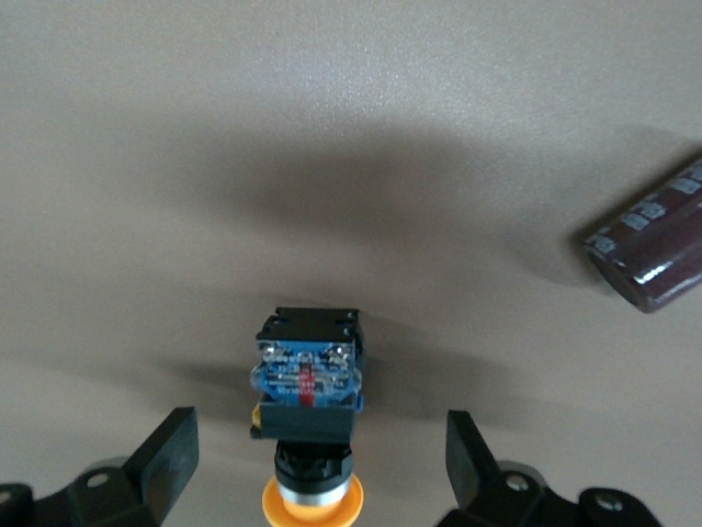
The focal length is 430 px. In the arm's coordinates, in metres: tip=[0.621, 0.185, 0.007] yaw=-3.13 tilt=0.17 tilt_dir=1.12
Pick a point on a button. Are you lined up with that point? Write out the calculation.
Button: at (307, 423)
Spot straight below the gripper: (325, 419)
Gap right in the picture ≈ -0.003 m
Gap up in the picture ≈ 0.012 m
Picture right, in the arm's axes = (cos(yaw), sin(yaw)) = (cos(-3.13), sin(-3.13)) = (-1.000, -0.012)
Picture up, in the arm's axes = (-sin(yaw), cos(yaw)) = (0.012, -1.000)
Move = gap right × picture right + gap up × picture up = -0.003 × (-1.000, -0.012) + 0.012 × (0.012, -1.000) = (0.003, -0.012) m
New position = tip + move = (0.621, 0.185) + (0.003, -0.012) = (0.624, 0.173) m
Length of the move = √(0.003² + (-0.012)²) = 0.012 m
Lined up (within 0.02 m)? 0.012 < 0.02, so yes
